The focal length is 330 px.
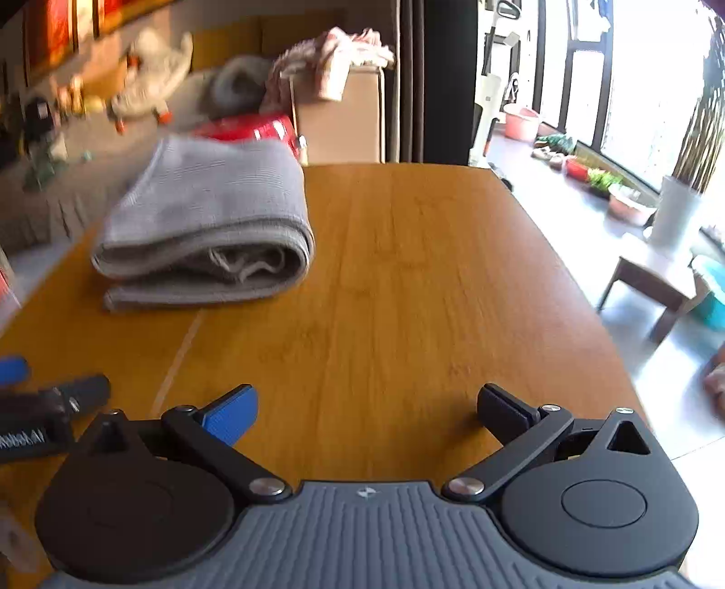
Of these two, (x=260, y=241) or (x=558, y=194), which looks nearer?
(x=260, y=241)

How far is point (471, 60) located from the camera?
104.2cm

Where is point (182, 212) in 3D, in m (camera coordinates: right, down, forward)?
(-0.123, -0.063, 0.198)

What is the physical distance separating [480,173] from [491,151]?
2.399 meters

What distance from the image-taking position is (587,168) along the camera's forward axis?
193.8cm

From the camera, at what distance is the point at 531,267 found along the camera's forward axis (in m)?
0.244

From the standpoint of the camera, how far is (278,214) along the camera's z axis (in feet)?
0.651

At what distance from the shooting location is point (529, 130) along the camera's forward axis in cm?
275.0

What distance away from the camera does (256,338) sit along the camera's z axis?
0.630 ft

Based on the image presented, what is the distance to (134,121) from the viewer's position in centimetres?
124.1

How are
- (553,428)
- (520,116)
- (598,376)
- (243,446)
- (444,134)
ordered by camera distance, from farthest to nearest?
(520,116) > (444,134) > (598,376) > (243,446) > (553,428)

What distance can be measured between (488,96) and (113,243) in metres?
1.756

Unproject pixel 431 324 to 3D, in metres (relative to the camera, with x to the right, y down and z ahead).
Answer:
(0.039, 0.010, 0.199)

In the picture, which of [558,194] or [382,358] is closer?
[382,358]

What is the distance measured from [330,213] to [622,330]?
1.127 meters

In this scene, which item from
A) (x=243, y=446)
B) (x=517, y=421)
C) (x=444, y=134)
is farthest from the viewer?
(x=444, y=134)

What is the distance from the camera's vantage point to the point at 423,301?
21.5cm

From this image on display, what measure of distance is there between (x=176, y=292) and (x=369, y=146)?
0.766 m

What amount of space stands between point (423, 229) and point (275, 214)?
13.7 cm

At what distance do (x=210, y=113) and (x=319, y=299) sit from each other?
59.59 inches

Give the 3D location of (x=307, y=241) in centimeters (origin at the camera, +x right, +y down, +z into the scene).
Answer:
(-3.6, -4.1, 20.5)

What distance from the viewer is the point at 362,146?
833 mm

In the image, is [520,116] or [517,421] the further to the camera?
[520,116]
